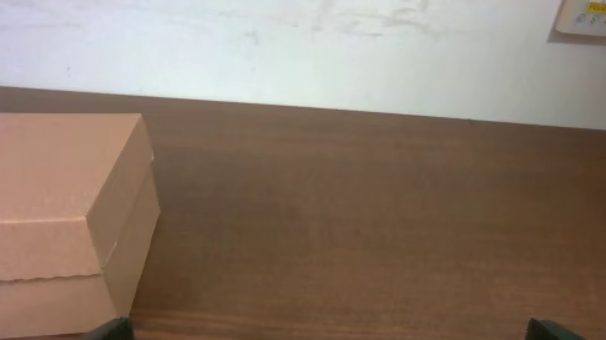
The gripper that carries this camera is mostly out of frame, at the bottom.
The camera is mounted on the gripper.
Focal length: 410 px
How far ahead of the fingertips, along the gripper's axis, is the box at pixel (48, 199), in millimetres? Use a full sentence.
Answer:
Along the gripper's pointing direction, the box at pixel (48, 199) lies ahead of the fingertips by 128 millimetres.
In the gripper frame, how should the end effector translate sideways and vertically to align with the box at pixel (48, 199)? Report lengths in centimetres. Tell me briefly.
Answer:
You'd move 16 centimetres to the left and 3 centimetres down.
